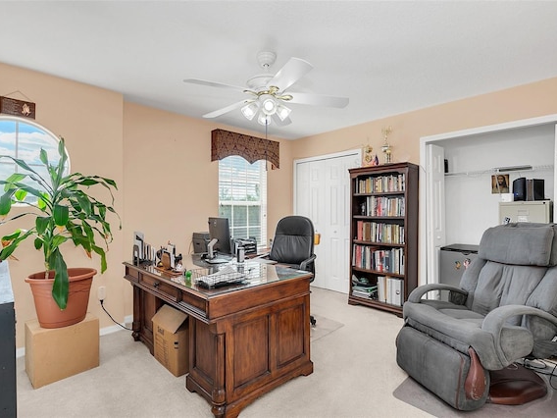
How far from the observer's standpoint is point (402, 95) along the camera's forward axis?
3.26 meters

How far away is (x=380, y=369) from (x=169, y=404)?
1.58 metres

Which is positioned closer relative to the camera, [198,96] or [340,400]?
[340,400]

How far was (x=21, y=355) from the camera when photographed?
2.63 metres

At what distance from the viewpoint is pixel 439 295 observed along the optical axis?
340cm

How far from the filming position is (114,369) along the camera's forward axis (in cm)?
241

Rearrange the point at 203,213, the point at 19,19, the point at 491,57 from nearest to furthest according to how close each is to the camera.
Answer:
1. the point at 19,19
2. the point at 491,57
3. the point at 203,213

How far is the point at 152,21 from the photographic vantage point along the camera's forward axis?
77.6 inches

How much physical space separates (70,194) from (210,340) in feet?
4.72

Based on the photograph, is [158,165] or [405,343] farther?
[158,165]

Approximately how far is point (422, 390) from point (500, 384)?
0.54 m

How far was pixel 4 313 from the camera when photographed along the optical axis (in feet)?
2.80

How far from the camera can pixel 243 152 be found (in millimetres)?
4394

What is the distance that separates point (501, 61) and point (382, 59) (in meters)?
1.01

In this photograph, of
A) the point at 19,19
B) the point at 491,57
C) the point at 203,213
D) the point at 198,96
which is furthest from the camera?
the point at 203,213

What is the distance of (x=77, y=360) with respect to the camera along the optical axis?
233 cm

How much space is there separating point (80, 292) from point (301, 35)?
250 centimetres

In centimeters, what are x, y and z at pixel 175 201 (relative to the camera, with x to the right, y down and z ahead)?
(-129, -9, 379)

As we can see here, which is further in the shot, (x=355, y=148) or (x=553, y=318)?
(x=355, y=148)

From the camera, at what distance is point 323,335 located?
3.05m

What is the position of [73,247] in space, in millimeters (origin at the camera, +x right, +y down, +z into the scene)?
(-1963, 370, 2902)

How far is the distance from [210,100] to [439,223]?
3.13 meters

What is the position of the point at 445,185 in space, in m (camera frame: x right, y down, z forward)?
(2.21, -0.31, 4.02)
